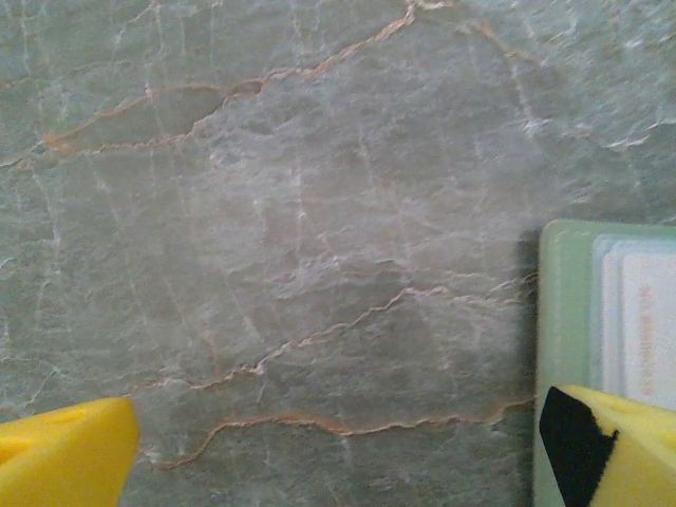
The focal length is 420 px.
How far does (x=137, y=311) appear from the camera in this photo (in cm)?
12.6

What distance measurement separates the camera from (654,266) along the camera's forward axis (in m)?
0.107

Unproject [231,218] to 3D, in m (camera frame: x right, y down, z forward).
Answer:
(-0.031, -0.011, 0.127)

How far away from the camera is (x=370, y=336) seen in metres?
0.120

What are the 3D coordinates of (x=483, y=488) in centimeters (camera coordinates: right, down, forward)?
(4.1, 6.5, 11.4)

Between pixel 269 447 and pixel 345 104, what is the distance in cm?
10.5

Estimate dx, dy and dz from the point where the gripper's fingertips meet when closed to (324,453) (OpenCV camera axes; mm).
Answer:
(-3, 22, 24)

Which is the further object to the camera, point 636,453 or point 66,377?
point 66,377

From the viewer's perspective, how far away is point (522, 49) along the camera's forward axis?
4.98 inches

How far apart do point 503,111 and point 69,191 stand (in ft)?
0.453

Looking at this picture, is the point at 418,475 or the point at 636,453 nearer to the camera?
the point at 636,453

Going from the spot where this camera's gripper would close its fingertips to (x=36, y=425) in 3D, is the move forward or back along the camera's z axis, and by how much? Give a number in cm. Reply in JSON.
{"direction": "back", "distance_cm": 1.7}

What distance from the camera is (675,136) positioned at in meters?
0.120

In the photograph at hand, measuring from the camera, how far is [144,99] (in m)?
0.134

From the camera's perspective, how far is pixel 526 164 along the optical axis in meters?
0.123

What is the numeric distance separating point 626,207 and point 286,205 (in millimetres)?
99

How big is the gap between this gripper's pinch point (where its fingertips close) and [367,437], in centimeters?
3.0

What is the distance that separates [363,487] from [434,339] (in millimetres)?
46

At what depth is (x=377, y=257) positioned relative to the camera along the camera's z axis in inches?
4.83

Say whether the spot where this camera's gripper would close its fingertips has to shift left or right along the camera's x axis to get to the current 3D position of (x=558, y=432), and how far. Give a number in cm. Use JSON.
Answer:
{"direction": "right", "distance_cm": 4.7}

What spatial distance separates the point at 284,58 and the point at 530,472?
142 millimetres

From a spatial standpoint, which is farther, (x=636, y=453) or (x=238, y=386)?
(x=238, y=386)

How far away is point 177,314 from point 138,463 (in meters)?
0.045

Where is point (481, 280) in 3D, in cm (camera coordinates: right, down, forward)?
(4.3, 0.7, 12.0)

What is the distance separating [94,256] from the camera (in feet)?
0.423
